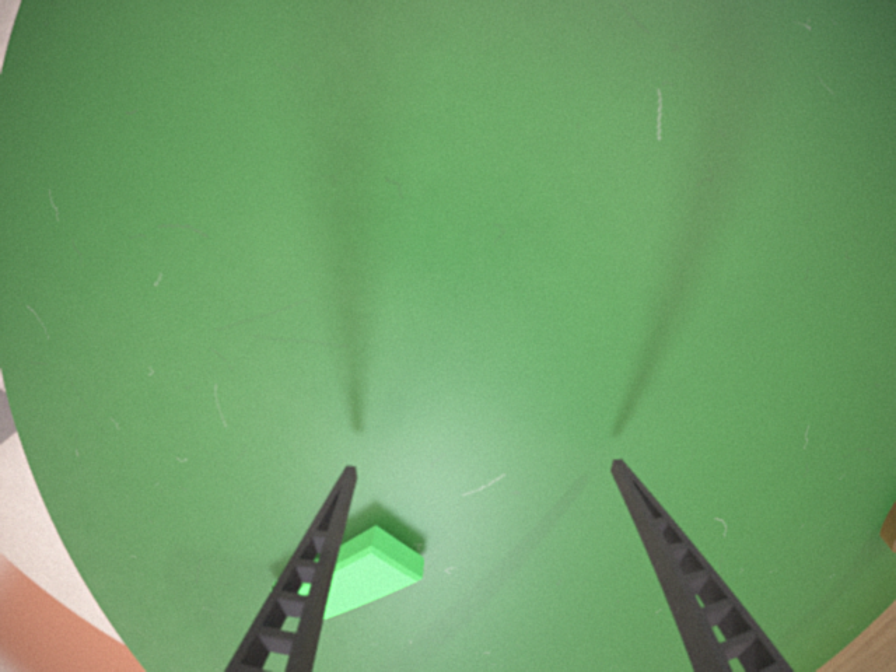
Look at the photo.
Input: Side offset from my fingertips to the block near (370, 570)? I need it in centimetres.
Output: 3.6 centimetres left
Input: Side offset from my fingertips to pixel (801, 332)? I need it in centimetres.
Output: 10.0 centimetres right
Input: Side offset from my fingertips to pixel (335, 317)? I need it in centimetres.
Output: 3.8 centimetres left
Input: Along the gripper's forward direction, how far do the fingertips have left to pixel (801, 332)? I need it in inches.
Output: 0.2 inches
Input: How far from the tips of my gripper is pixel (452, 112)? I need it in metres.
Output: 0.088 metres
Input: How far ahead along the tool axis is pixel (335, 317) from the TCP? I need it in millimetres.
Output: 8 millimetres
